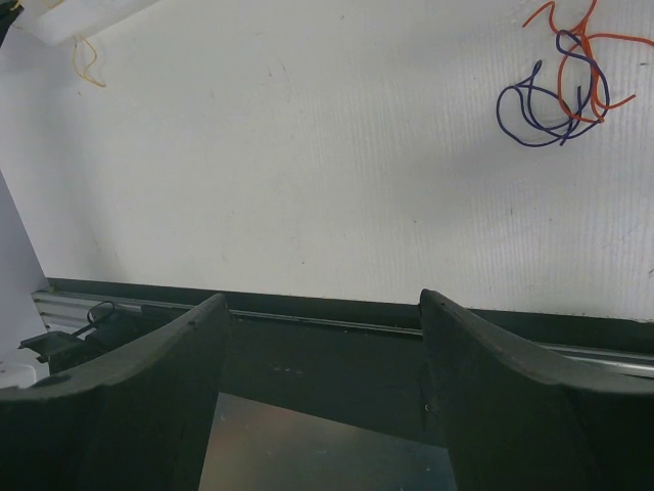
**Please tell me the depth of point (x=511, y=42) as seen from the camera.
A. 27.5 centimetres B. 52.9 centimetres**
A. 27.5 centimetres

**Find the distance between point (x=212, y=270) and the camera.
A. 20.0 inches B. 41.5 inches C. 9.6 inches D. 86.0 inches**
A. 20.0 inches

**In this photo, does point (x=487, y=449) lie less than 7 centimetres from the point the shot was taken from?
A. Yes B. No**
B. No

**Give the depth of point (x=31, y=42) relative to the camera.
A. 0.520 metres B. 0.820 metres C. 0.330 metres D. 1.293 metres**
A. 0.520 metres

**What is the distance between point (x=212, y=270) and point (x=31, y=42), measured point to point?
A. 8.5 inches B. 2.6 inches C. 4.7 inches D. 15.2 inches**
D. 15.2 inches

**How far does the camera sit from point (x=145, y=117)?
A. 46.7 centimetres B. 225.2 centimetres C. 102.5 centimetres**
A. 46.7 centimetres

